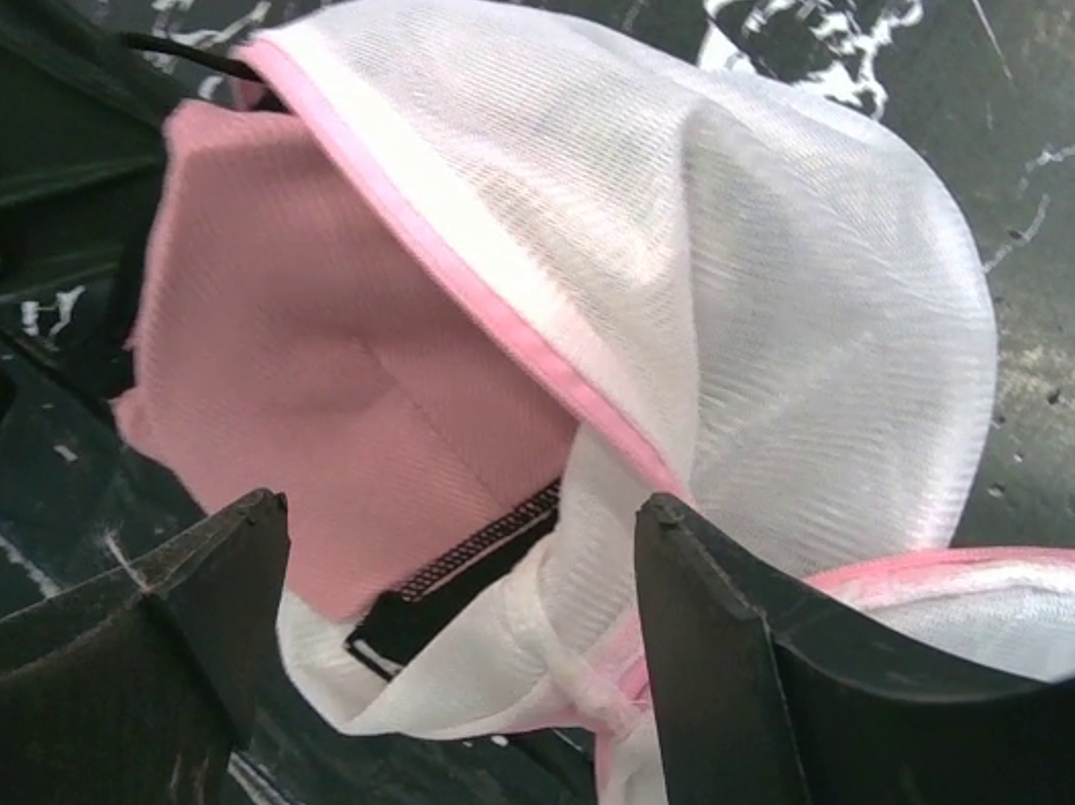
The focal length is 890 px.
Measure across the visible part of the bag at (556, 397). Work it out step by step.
Real size ≈ 15.8 cm
Edges: (168, 183), (854, 562)
Size in the image = √((854 − 168)² + (562 − 183)²) = 784 px
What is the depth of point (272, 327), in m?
0.192
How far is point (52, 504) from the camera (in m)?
0.335
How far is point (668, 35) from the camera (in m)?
0.252
